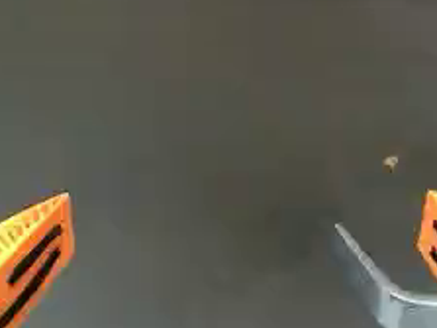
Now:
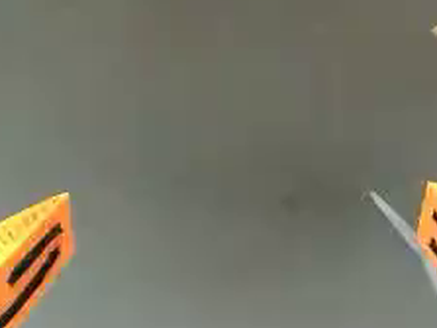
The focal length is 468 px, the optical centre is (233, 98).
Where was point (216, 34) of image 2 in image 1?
[220, 163]
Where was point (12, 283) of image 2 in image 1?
on the gripper
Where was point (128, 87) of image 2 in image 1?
[151, 201]
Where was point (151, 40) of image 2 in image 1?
[170, 167]
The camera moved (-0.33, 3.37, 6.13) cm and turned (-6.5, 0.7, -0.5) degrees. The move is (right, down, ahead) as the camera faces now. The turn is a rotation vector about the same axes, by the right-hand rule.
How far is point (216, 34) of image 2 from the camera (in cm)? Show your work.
Same point in image 1: (220, 163)
Lens distortion: small
With the camera's turn undone = (220, 163) rotated by (6.5, -0.7, 0.5) degrees = (214, 109)
Shift in y = 109 − 34 = 75 px
Pixels from centre = 109 − 98 = 11 px
Depth = (focal length × move down − pixels from centre × move ahead) / shift = (468 × 3.37 − 11 × 6.13) / 75 = (1577.16 − 67.43) / 75 = 1509.73 / 75 = 20.1 cm
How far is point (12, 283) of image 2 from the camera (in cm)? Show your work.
Same point in image 1: it moves with the camera, so can't triangulate
Depth by eye ≈ 14.3 cm
